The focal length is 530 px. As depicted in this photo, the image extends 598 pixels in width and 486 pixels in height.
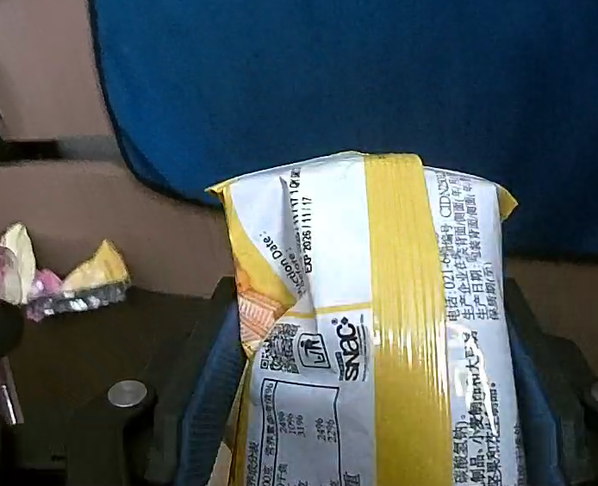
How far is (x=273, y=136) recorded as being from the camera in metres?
0.315

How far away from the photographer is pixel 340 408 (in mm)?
93

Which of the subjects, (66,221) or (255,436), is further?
(66,221)

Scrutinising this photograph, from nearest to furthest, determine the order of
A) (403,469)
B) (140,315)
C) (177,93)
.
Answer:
(403,469) < (177,93) < (140,315)

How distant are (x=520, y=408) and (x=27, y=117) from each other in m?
0.439

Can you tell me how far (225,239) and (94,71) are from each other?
0.513 feet

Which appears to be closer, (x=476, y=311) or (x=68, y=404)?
(x=476, y=311)

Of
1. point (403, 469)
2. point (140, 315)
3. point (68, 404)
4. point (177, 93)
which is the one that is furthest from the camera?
point (140, 315)

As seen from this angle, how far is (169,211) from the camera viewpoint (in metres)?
0.400

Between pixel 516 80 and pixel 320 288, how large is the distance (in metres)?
0.197

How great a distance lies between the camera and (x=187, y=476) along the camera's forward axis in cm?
7.5

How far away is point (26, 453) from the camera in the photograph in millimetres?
75

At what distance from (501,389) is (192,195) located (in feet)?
1.004

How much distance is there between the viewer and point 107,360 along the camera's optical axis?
0.391 meters

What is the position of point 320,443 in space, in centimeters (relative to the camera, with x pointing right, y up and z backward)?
(0.3, -3.7, -9.2)

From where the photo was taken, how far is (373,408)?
0.298 feet

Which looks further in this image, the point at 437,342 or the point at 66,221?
the point at 66,221

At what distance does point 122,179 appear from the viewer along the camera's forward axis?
0.400 m

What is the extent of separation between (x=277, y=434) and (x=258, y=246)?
3.9 centimetres

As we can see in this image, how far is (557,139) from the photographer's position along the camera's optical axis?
0.824ft

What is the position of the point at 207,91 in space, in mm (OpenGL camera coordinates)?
(-58, 91, -313)

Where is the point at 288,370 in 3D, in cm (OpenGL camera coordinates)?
(-0.2, -2.4, -9.9)
